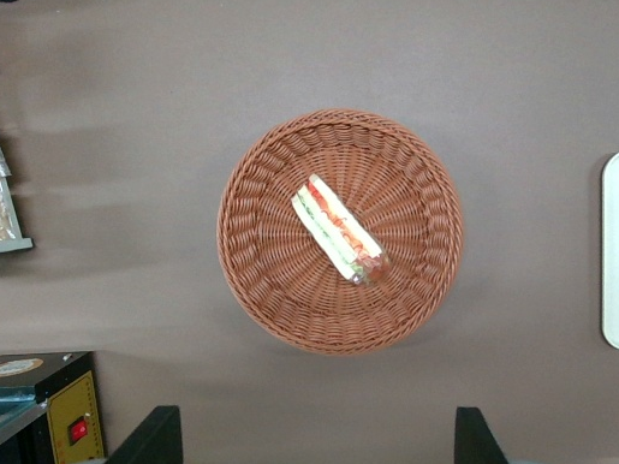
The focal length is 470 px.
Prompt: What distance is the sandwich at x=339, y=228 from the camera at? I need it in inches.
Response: 20.2 inches

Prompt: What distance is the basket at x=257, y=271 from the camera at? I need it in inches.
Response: 23.7 inches

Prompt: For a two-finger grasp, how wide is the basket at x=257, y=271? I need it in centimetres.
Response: 29.3 centimetres

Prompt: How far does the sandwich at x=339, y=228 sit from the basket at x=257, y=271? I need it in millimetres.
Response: 148 millimetres

